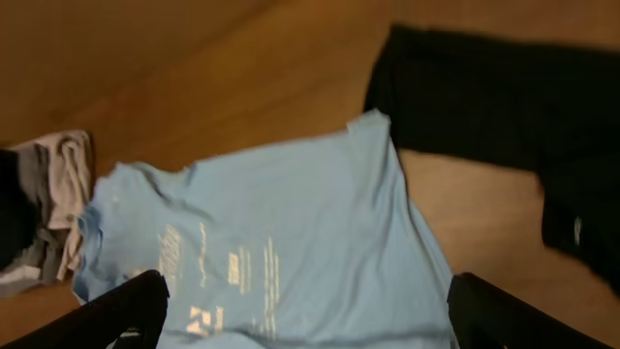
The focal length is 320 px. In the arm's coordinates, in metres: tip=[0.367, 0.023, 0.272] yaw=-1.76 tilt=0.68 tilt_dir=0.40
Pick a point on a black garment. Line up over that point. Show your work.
Black garment: at (491, 101)
Spot straight below the gripper: (411, 232)
Error right in the image ≈ 0.087 m
Error up in the image ≈ 0.139 m
Image right, in the arm's axes = (cos(yaw), sin(yaw)) = (cos(-1.76), sin(-1.76)) = (-0.188, -0.982)
Image up, in the arm's axes = (-sin(yaw), cos(yaw)) = (0.982, -0.188)
Move = error right · image right + error up · image up = 0.087 · (-0.188, -0.982) + 0.139 · (0.982, -0.188) = (0.120, -0.112) m
Goal = tip + move = (0.367, 0.023) + (0.120, -0.112) = (0.487, -0.089) m
Distance to move = √(0.120² + (-0.112)²) = 0.164 m
Lined up already (within 0.02 m)? 0.164 ≥ 0.02, so no
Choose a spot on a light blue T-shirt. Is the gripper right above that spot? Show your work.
Light blue T-shirt: at (281, 233)
Spot straight below the gripper: (411, 232)
Error right in the image ≈ -0.172 m
Error up in the image ≈ -0.006 m
Image right, in the arm's axes = (cos(yaw), sin(yaw)) = (cos(-1.76), sin(-1.76)) = (-0.188, -0.982)
Image up, in the arm's axes = (-sin(yaw), cos(yaw)) = (0.982, -0.188)
Move = error right · image right + error up · image up = -0.172 · (-0.188, -0.982) + (-0.006) · (0.982, -0.188) = (0.026, 0.170) m
Goal = tip + move = (0.367, 0.023) + (0.026, 0.170) = (0.393, 0.193) m
Distance to move = √(0.026² + 0.170²) = 0.172 m
Lined up (within 0.02 m)? 0.172 ≥ 0.02, so no
